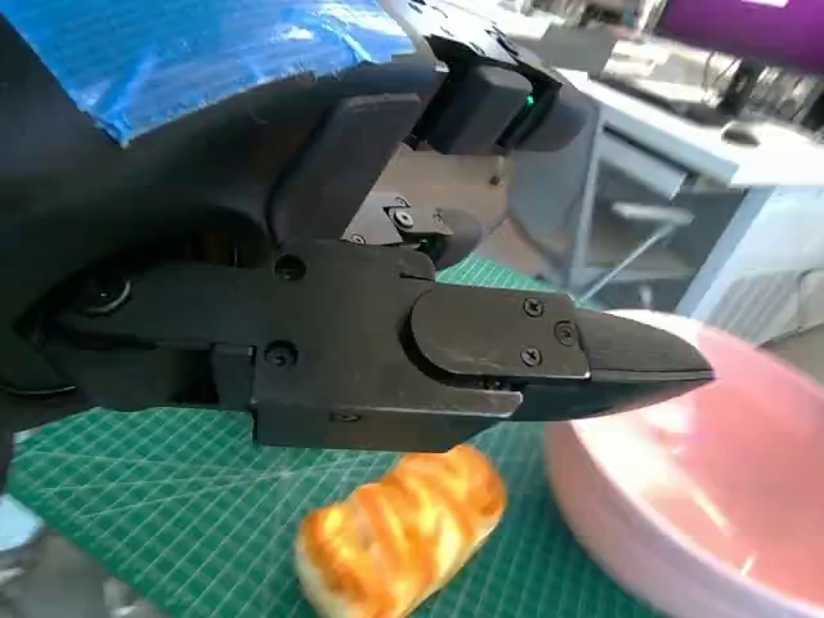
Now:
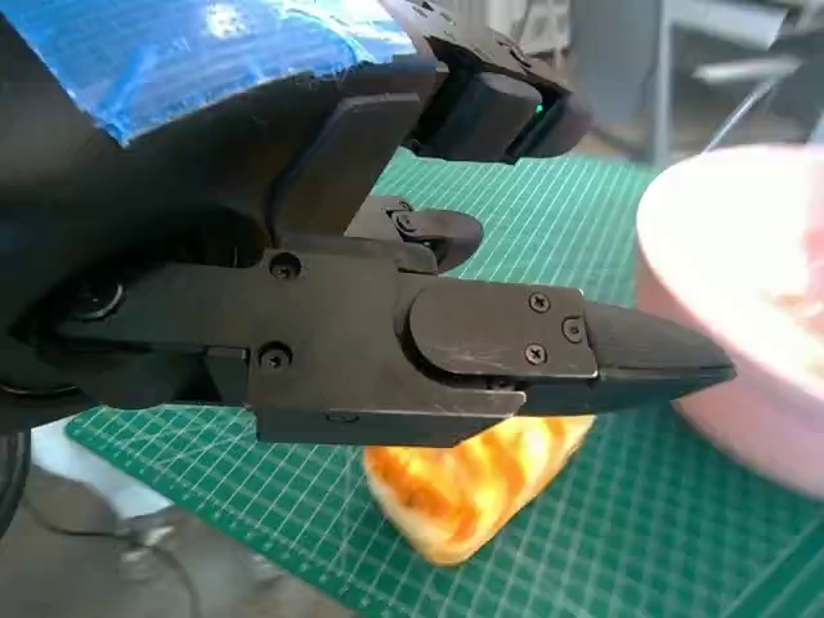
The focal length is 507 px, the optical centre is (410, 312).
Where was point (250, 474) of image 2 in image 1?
[177, 538]
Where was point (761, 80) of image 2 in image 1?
[664, 223]
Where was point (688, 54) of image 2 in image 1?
[608, 187]
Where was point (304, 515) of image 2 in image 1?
[226, 585]
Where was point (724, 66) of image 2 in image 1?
[637, 206]
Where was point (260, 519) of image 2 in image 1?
[182, 586]
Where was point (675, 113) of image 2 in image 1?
[593, 236]
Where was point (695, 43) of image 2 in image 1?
[615, 179]
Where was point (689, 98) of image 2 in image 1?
[606, 225]
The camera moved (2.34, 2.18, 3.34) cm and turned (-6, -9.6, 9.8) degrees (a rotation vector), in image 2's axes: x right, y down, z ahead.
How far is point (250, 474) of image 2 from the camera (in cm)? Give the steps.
In image 1: (177, 538)
Lens distortion: small
Corrected for the turn = (177, 538) rotated by (6, 9.6, -9.8) degrees = (313, 493)
Parallax in x = 313 - 250 = 63 px
Pixels from centre = 313 - 410 = -97 px
Depth = (focal length × move right - pixels from centre × move ahead) / parallax = (507 × 2.34 - (-97) × 3.34) / 63 = (1186.38 - (-323.98)) / 63 = 1510.36 / 63 = 24.0 cm
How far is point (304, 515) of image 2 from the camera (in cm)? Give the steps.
In image 1: (226, 585)
Lens distortion: small
Corrected for the turn = (226, 585) rotated by (6, 9.6, -9.8) degrees = (364, 529)
Parallax in x = 364 - 304 = 60 px
Pixels from centre = 364 - 410 = -46 px
Depth = (focal length × move right - pixels from centre × move ahead) / parallax = (507 × 2.34 - (-46) × 3.34) / 60 = (1186.38 - (-153.64)) / 60 = 1340.02 / 60 = 22.3 cm
